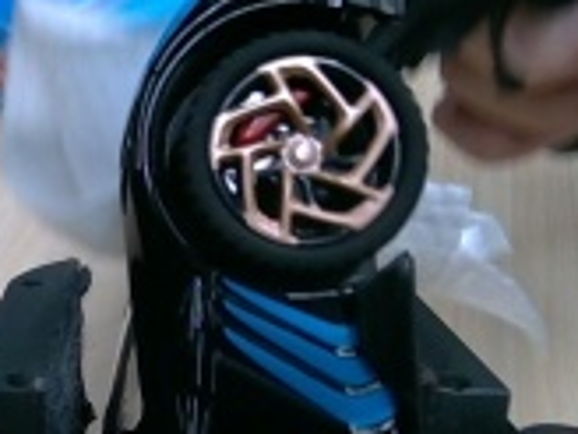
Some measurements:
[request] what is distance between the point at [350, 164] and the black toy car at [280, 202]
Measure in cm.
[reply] It comes to 0.9 centimeters.
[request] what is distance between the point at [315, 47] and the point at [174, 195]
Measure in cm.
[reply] It comes to 2.2 centimeters.
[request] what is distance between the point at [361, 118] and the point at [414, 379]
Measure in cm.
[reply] It comes to 2.8 centimeters.
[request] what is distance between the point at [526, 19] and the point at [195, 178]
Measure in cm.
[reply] It comes to 11.0 centimeters.
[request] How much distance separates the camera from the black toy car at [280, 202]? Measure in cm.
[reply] Maybe 8.4 centimeters.
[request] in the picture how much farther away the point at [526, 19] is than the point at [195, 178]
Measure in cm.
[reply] I'd say 8.8 centimeters.
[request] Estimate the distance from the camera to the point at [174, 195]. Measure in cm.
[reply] About 8.4 centimeters.
